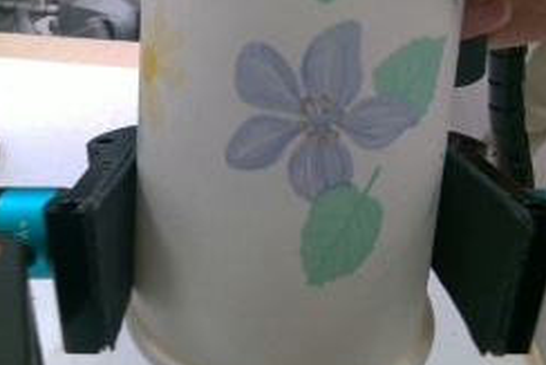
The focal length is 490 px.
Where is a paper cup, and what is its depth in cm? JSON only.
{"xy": [300, 32], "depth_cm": 6.7}
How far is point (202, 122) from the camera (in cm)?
7.4
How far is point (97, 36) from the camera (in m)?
1.960
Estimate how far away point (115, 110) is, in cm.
38.9
